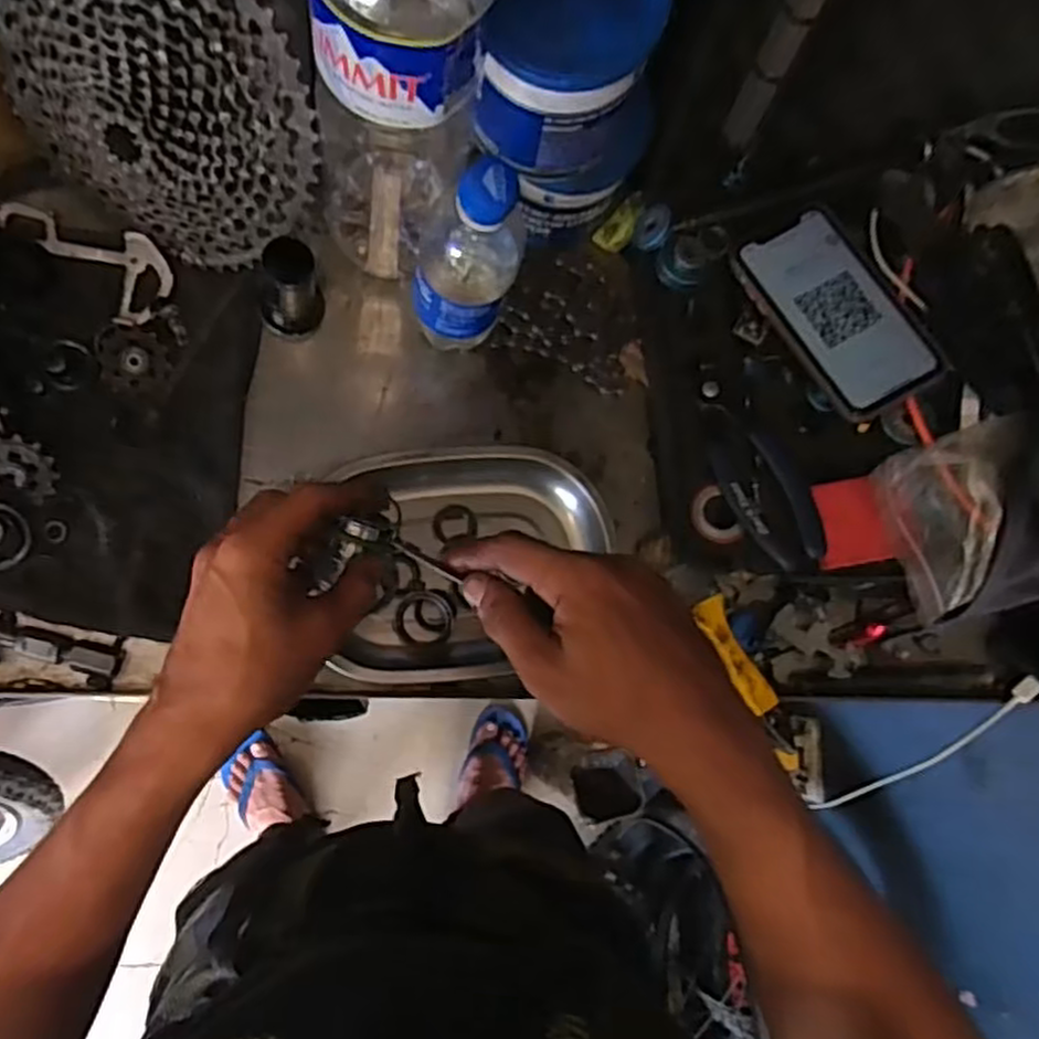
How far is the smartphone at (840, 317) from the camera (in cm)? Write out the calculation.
Opposite edges: (774, 235), (903, 398)
Real span parallel to the image plane ≈ 14.1 cm
Apparent span = √((903 − 774)² + (398 − 235)²) = 208 px
Focal length ≈ 800 px
Distance from the camera = focal length × real span ÷ apparent span = 800 × 14.1 ÷ 208 = 54.2 cm
